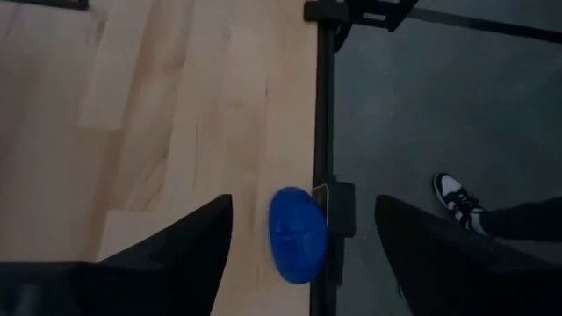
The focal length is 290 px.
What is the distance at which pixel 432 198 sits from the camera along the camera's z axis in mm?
1186

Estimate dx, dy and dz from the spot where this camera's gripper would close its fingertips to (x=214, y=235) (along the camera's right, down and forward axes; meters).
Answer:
(-0.030, 0.003, -0.026)

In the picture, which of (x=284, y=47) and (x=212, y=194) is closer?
(x=212, y=194)

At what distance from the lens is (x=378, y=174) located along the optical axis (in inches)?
46.62

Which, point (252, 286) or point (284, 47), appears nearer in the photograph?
point (252, 286)

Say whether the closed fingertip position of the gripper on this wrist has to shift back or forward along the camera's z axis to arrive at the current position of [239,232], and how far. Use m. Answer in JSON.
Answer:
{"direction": "forward", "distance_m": 0.167}

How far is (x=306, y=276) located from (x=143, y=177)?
0.184 metres

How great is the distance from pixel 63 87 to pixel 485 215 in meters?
1.237

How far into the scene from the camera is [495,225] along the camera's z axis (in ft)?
3.180

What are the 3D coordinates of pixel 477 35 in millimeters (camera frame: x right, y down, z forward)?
(1008, -649, 1458)

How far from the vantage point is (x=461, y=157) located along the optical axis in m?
1.251

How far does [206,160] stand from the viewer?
0.955ft

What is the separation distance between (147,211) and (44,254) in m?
0.092

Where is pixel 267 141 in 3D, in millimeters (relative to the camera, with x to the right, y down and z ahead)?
(-17, -20, 305)

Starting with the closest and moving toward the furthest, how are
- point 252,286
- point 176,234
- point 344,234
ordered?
point 176,234
point 344,234
point 252,286

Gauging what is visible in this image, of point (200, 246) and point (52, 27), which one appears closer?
point (200, 246)

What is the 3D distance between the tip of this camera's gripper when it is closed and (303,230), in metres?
0.091

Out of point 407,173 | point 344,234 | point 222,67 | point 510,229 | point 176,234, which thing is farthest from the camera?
point 407,173

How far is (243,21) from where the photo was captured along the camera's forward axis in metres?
0.340

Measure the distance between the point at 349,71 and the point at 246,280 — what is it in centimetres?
120.0

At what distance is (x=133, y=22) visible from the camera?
1.049 ft

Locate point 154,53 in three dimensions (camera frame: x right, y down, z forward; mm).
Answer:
(-142, -119, 314)

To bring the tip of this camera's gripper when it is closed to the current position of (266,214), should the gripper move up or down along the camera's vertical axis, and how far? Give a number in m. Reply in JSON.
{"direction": "down", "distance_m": 0.035}

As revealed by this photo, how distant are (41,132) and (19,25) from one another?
126 mm

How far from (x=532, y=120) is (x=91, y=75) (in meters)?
1.767

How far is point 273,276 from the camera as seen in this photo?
27.1cm

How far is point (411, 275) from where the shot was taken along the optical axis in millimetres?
84
